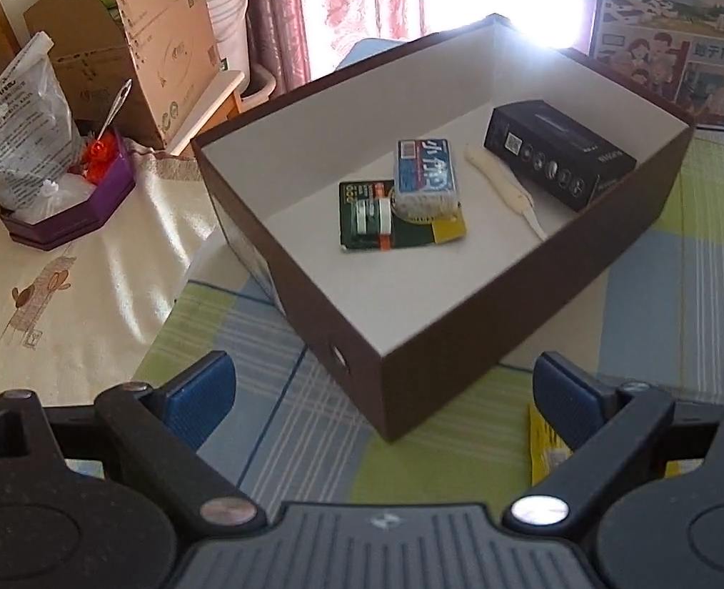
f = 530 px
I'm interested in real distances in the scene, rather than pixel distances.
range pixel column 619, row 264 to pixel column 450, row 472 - 23.1 centimetres
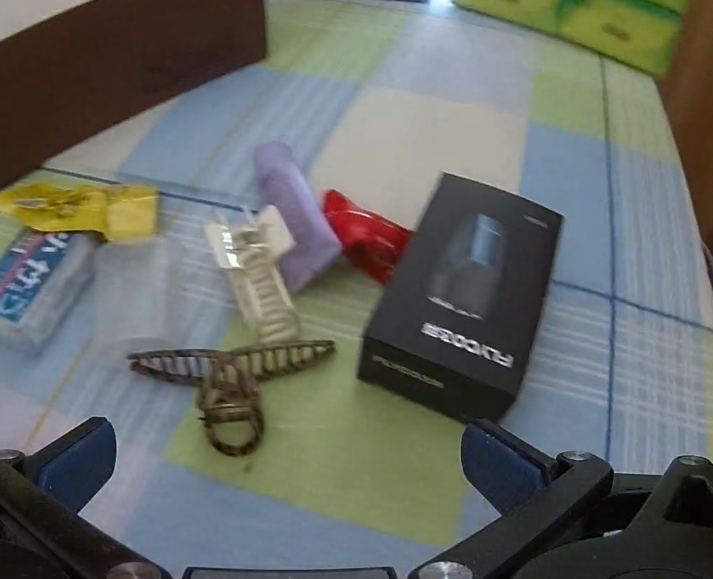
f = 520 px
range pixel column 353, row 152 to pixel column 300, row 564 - 28.4 centimetres
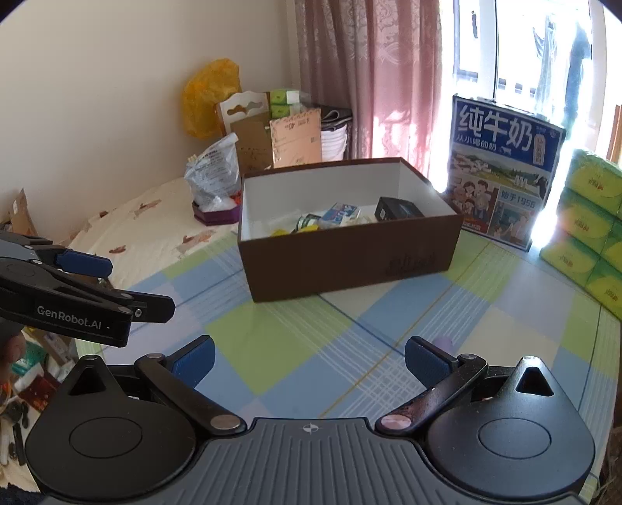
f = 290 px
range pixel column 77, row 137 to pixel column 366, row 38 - 158.2 centimetres
